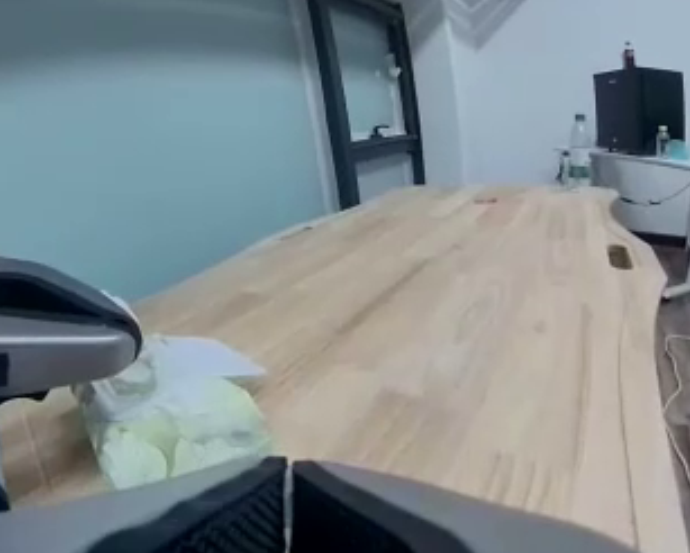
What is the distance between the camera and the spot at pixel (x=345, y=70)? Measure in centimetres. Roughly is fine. 164 centimetres
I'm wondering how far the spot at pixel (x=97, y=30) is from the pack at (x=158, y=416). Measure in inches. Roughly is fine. 42 inches
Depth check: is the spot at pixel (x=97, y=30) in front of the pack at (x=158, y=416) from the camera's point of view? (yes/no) no
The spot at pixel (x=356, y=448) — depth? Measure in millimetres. 222 millimetres
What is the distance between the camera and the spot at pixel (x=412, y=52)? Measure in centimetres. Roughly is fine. 201 centimetres
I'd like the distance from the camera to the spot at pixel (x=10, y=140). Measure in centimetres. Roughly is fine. 55 centimetres
